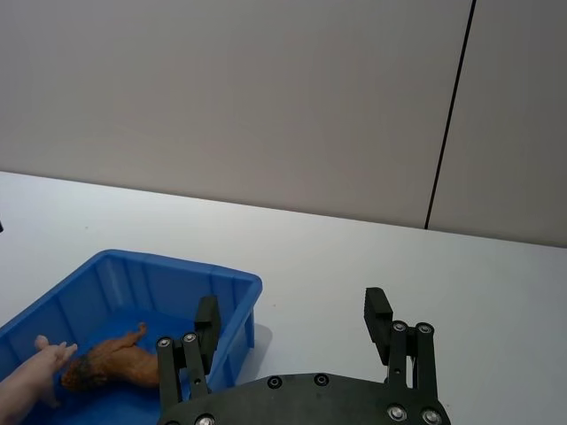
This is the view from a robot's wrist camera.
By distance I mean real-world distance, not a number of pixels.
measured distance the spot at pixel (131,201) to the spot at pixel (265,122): 27.5 cm.
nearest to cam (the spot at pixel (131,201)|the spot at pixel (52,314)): The spot at pixel (52,314).
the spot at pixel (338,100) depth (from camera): 47.3 cm.
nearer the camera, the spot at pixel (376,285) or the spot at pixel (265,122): The spot at pixel (376,285).
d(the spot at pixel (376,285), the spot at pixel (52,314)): 33.3 cm.
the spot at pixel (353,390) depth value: 9.9 cm.
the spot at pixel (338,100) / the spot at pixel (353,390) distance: 43.0 cm.
